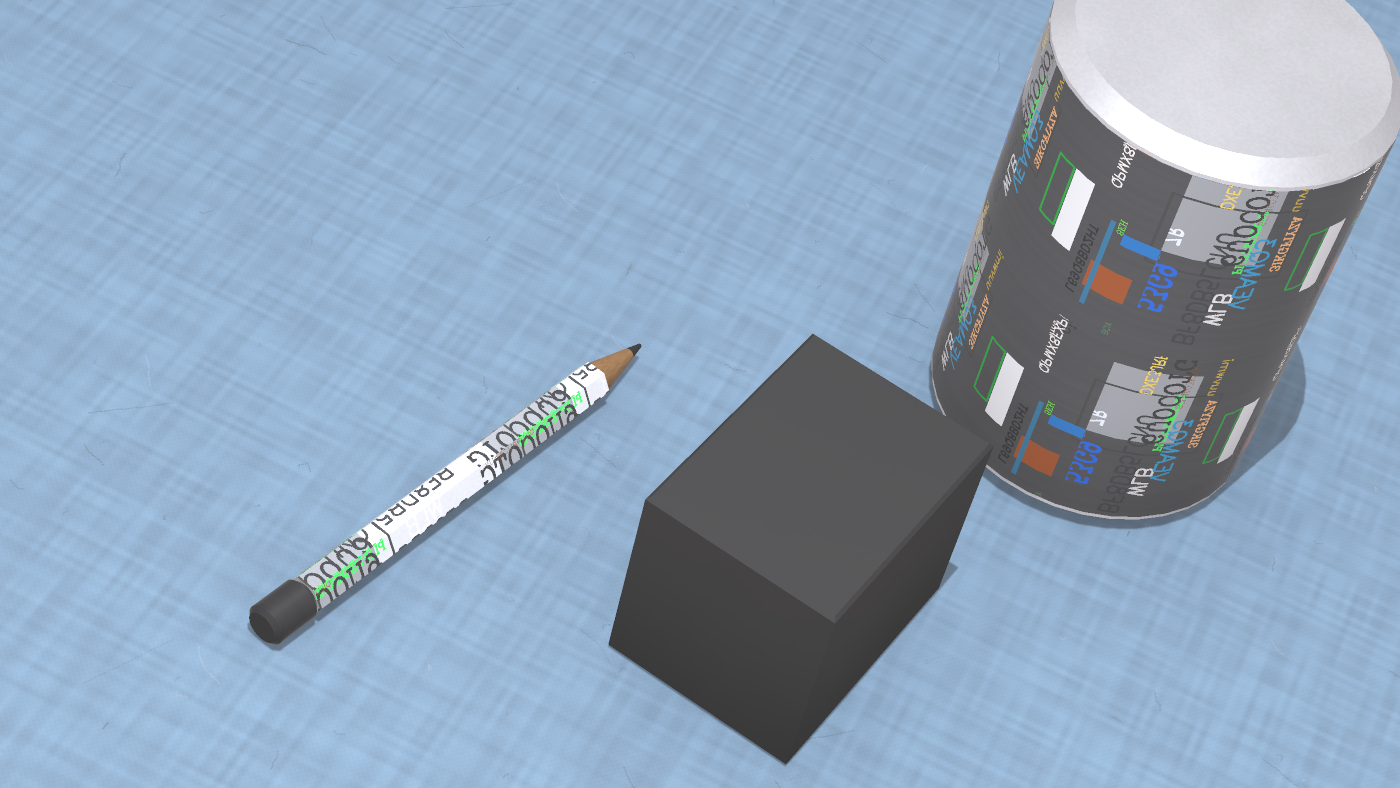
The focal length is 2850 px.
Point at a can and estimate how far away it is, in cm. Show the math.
Location: (1159, 241)
Endpoints: (991, 180), (1319, 295)
Apparent span = √((1319 - 991)² + (295 - 180)²) = 348 px
Physical span ≈ 7.2 cm
Depth = focal length × physical span / apparent span = 2850 × 7.2 / 348 = 59.0 cm
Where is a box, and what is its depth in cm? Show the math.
Location: (796, 545)
Endpoints: (688, 697), (897, 387)
Apparent span = √((897 - 688)² + (697 - 387)²) = 374 px
Physical span ≈ 7.6 cm
Depth = focal length × physical span / apparent span = 2850 × 7.6 / 374 = 57.9 cm
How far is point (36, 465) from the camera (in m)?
0.588
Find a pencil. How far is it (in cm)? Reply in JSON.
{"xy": [433, 499], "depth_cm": 58.9}
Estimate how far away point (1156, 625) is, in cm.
61.3
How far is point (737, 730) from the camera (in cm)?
57.3
